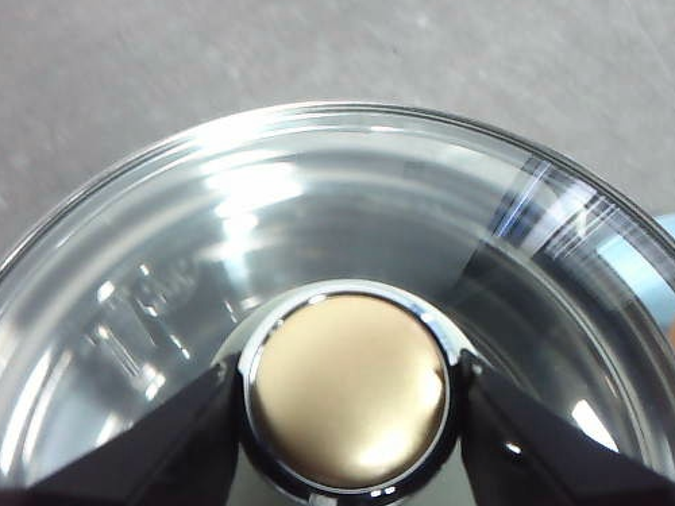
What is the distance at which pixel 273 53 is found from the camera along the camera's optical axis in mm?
467

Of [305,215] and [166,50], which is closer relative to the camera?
[305,215]

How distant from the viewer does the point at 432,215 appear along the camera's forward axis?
0.192 m

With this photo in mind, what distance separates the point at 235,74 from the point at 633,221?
1.140ft

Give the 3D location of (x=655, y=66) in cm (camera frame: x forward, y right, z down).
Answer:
(46.5, 24.3, -14.2)

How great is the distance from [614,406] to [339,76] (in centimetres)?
34.1

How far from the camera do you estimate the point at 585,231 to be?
6.98 inches

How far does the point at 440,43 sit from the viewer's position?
0.475m

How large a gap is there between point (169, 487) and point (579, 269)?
0.134 metres

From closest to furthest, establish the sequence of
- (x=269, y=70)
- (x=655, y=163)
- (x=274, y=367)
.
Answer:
(x=274, y=367), (x=655, y=163), (x=269, y=70)

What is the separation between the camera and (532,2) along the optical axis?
0.500 metres

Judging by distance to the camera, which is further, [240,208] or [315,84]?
[315,84]

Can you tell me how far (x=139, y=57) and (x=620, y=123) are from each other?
0.356 meters

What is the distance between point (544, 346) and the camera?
0.603 feet

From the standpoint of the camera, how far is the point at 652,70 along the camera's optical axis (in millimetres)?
463

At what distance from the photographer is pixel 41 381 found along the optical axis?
0.573 ft

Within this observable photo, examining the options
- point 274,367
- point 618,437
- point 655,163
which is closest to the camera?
point 274,367

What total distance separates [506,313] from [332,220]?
0.062 m

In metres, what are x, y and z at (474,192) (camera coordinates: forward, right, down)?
(0.187, 0.042, -0.019)

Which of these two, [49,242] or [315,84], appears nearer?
[49,242]

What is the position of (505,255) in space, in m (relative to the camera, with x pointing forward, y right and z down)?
(0.186, 0.051, 0.001)

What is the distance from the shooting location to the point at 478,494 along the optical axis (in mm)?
109

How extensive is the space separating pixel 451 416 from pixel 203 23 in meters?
0.441
